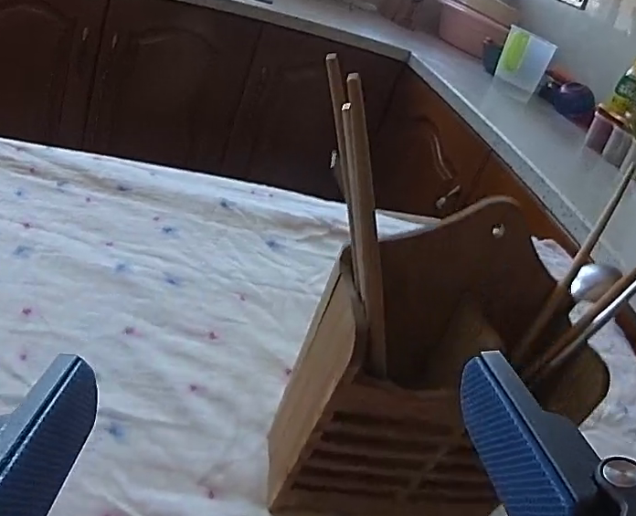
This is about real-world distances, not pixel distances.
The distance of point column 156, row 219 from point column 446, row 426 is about 31.5cm.
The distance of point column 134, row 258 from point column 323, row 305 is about 20.2cm.
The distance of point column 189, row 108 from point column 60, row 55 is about 33.4cm.
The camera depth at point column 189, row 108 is 127.7cm.
